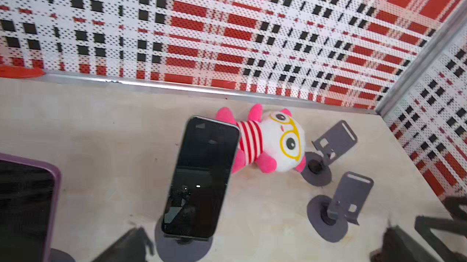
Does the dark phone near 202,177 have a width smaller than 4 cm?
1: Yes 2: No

2

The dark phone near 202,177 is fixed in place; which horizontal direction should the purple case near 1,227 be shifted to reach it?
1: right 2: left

1

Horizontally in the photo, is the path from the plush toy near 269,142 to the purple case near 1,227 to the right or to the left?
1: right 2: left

2

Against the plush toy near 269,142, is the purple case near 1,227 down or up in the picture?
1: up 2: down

2

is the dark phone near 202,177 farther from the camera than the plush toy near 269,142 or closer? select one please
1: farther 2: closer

2

